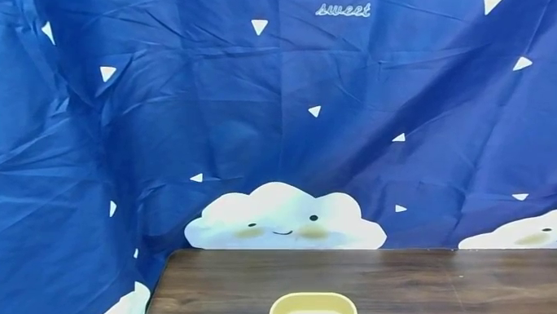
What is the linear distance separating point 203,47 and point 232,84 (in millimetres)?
76

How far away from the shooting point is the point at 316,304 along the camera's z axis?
72.1 cm

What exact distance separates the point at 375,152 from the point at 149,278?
0.579 m

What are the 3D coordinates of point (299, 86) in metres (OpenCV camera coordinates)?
(0.037, -0.126, 0.655)

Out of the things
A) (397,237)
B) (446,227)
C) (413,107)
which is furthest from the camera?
(397,237)

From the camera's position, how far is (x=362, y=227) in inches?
33.80

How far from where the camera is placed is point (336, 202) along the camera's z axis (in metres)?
0.809

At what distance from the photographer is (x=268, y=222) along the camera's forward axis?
0.878 metres

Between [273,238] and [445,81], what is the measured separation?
21.54 inches

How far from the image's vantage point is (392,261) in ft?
2.904

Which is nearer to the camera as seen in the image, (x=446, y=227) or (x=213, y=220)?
(x=446, y=227)

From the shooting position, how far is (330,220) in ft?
2.805

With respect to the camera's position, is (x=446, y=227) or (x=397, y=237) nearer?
(x=446, y=227)

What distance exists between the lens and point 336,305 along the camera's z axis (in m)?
0.716

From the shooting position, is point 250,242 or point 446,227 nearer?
point 446,227

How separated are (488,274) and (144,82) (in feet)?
2.674

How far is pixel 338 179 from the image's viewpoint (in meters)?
0.764

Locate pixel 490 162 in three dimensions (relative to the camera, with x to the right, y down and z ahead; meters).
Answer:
(0.381, 0.008, 0.671)

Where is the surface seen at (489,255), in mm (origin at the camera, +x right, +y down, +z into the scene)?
(506, 261, 869)

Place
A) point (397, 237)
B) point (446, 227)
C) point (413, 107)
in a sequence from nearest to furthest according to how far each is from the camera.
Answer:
1. point (413, 107)
2. point (446, 227)
3. point (397, 237)

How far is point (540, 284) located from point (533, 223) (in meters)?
0.150

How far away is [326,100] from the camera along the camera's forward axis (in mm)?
660

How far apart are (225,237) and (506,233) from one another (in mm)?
637
